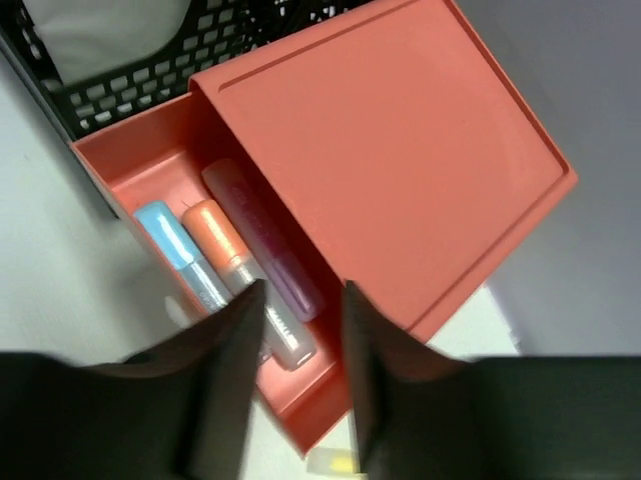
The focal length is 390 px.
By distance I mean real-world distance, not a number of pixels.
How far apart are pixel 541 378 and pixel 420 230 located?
198 millimetres

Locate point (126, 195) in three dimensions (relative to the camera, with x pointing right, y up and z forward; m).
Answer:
(-0.117, 0.031, 0.236)

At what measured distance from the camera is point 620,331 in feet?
1.315

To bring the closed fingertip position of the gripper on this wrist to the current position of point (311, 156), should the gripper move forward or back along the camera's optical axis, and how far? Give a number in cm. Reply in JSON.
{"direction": "forward", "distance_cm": 6.2}

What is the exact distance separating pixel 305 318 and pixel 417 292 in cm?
7.1

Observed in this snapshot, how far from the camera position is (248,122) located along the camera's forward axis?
0.202 metres

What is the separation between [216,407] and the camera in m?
0.073

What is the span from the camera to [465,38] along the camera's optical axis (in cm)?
27.6

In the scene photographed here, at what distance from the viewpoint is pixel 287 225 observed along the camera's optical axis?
0.223m

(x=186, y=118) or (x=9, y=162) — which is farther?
(x=9, y=162)

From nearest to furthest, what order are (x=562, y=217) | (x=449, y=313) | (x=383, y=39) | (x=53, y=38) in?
1. (x=449, y=313)
2. (x=383, y=39)
3. (x=53, y=38)
4. (x=562, y=217)

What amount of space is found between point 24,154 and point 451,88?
37.5cm

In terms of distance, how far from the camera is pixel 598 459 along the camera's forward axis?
2.9cm

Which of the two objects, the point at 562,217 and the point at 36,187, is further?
the point at 562,217

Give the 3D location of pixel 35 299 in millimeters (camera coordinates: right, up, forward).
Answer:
(-247, -47, 336)

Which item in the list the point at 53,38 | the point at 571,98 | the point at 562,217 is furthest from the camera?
the point at 562,217

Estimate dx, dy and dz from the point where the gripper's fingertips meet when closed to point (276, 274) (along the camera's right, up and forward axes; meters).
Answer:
(-0.021, -0.001, 0.093)

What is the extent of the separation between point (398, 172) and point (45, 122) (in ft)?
1.144

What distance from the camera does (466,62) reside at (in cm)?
27.0

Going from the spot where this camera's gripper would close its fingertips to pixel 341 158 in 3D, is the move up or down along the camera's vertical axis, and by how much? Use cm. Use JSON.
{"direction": "up", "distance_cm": 6.5}

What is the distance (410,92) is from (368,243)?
107mm

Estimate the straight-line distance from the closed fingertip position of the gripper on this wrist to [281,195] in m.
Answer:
0.066

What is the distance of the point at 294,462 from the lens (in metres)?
0.380

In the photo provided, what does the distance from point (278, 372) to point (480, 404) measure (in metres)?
0.223

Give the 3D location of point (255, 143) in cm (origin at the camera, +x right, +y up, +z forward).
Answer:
(-3.3, 5.3, 20.1)

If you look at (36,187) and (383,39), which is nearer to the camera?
(383,39)

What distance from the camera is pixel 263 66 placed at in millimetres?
214
